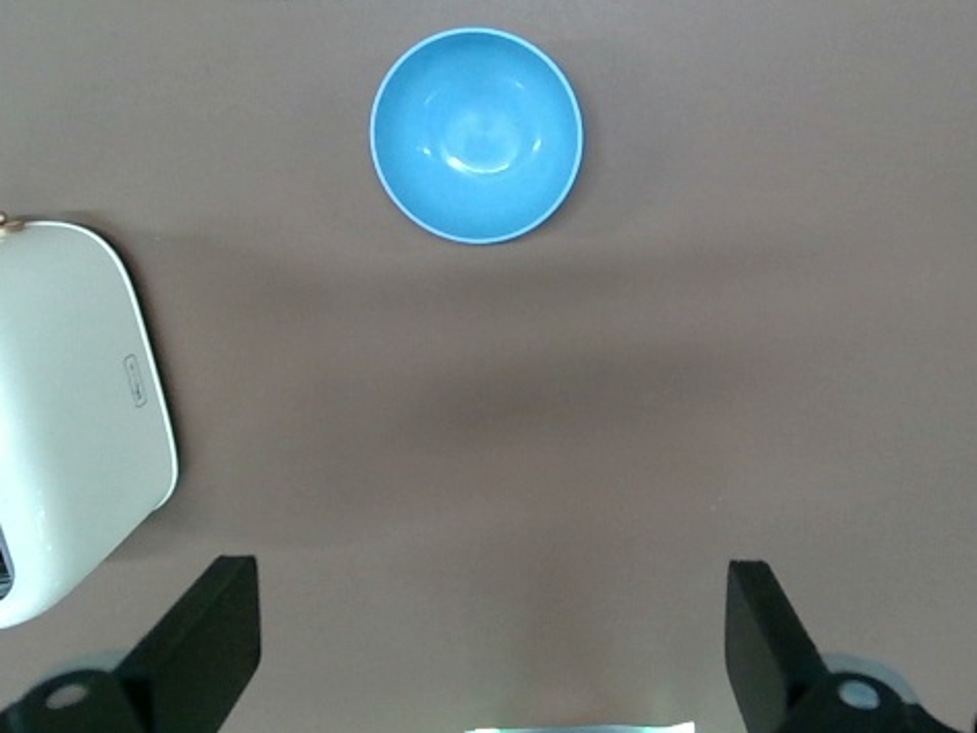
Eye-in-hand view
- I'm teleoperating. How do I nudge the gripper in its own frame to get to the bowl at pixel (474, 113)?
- Left 39 millimetres / up 139 millimetres / forward 380 millimetres
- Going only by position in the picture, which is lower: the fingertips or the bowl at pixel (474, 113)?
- The fingertips
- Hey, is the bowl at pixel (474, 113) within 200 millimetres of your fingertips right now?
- Nope
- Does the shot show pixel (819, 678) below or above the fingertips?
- Below
